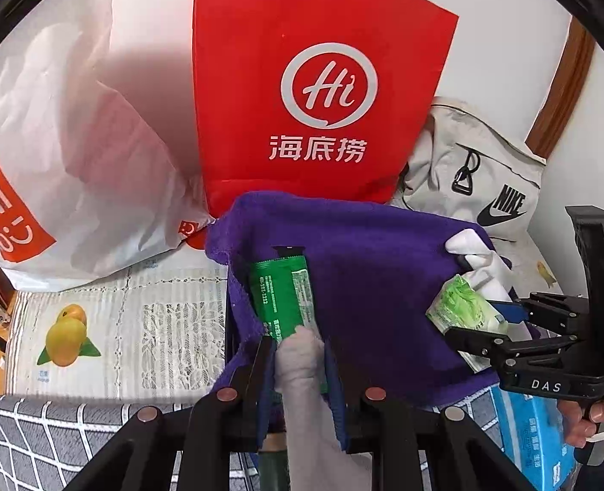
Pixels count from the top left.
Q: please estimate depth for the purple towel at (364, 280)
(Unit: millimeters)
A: roughly 258 mm
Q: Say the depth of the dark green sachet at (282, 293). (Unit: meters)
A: roughly 0.223 m
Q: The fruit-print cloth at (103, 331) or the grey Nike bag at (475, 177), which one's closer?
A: the fruit-print cloth
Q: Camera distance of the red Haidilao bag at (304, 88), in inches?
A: roughly 7.6 in
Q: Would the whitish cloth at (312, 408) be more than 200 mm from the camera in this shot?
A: nope
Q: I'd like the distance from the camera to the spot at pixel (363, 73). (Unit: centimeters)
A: roughly 18.9 cm
